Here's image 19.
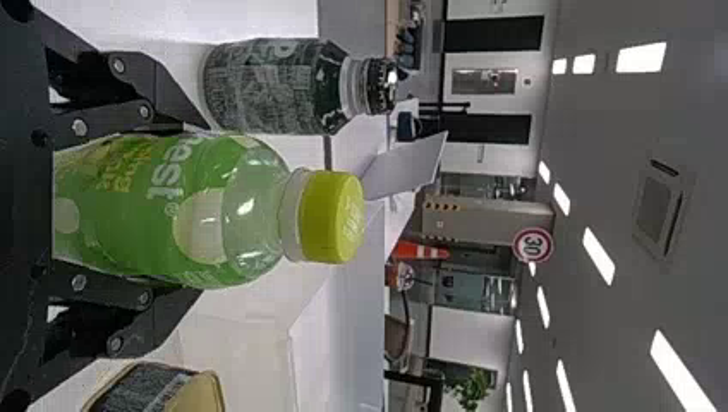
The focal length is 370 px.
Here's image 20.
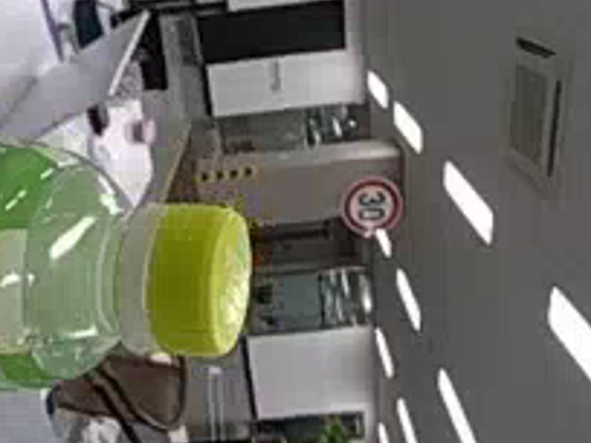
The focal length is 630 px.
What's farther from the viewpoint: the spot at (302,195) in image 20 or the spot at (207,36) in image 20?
The spot at (207,36) in image 20.

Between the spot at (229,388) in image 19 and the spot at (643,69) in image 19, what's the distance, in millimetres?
About 5095 mm.

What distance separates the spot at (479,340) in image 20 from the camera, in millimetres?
Looks like 5467 mm.

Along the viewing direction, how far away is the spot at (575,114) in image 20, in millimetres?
The camera is 3565 mm from the spot at (575,114) in image 20.

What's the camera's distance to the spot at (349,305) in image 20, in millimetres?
The camera is 10445 mm from the spot at (349,305) in image 20.

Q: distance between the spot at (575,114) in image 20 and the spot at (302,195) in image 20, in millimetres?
The distance is about 4576 mm.

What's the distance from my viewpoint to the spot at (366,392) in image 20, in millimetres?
10210 mm from the camera.

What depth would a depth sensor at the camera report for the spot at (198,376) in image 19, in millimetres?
Approximately 215 mm.

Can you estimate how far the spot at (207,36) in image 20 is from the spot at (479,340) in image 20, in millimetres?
Looks like 6175 mm.

